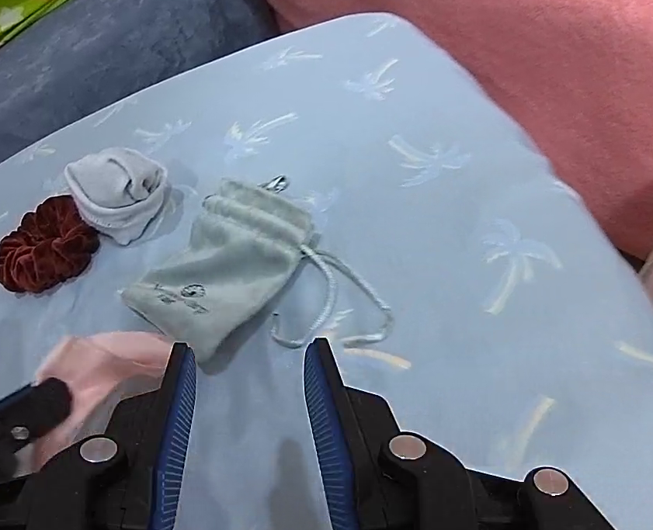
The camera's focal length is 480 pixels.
- I'd like the distance from the camera to the spot at pixel (328, 272).
- 23.7 centimetres
- Please report the distance between the lens and the spot at pixel (224, 61).
- 39.3 centimetres
- which of the spot at pixel (200, 78) and the spot at pixel (265, 285) does the camera see from farther away
- the spot at pixel (200, 78)
- Is the spot at pixel (39, 328) more than 10 centimetres from where the picture was taken?
- yes
- Which object has the greater depth, the spot at pixel (501, 445) or the spot at pixel (230, 309)?
- the spot at pixel (230, 309)
- How far is the spot at pixel (265, 285) from the spot at pixel (39, 328)?
- 15.3 centimetres
